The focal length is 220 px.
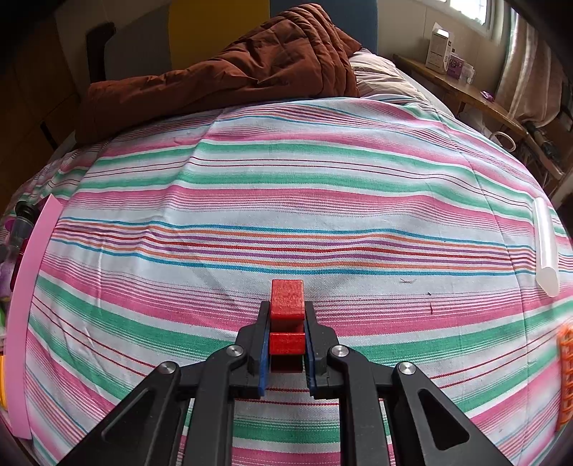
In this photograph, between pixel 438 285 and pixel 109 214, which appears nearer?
pixel 438 285

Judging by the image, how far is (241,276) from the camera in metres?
0.134

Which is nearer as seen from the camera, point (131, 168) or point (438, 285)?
point (438, 285)

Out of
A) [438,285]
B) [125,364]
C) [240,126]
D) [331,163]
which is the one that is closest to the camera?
[125,364]

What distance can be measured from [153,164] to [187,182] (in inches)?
2.70

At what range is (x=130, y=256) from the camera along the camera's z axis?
14.0cm

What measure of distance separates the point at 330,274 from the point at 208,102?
27.4 centimetres

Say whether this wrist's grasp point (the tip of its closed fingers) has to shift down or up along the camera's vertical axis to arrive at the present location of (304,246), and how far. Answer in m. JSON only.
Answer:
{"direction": "up", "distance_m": 0.039}

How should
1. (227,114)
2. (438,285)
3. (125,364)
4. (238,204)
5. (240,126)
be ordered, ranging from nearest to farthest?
(125,364) < (438,285) < (238,204) < (240,126) < (227,114)

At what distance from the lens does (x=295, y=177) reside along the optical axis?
0.579 feet

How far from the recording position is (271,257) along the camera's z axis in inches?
5.53

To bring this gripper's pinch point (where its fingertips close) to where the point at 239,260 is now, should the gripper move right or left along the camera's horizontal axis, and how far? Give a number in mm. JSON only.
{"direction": "left", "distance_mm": 31}

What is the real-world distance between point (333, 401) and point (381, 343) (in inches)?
1.68

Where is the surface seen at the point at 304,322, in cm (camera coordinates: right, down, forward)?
(0.9, 3.4, 10.1)

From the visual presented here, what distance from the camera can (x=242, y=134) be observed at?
208mm

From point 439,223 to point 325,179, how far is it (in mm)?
105

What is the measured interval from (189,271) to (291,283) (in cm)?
7.2

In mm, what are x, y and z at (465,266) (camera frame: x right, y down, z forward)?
(143, 13, 131)

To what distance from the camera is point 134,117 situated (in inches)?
8.91

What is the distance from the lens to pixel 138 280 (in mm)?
131

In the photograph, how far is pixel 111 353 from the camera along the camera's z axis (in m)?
0.102

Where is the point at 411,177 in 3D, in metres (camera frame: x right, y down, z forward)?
(0.120, -0.069, 0.176)

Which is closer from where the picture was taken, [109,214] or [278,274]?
[278,274]

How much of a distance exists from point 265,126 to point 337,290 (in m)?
0.187

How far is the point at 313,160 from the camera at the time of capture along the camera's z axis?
0.188 m

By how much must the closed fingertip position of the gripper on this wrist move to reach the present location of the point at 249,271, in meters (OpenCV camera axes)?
(-0.023, -0.023, 0.007)

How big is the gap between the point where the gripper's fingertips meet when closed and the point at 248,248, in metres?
0.048
